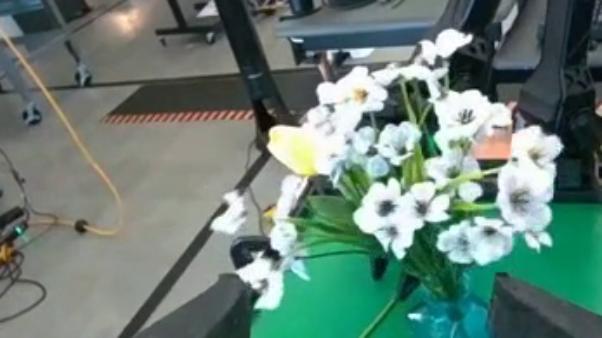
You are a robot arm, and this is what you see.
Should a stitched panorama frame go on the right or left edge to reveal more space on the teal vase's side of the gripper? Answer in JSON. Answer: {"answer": "right"}
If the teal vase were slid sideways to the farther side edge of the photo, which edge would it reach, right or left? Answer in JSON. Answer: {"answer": "left"}
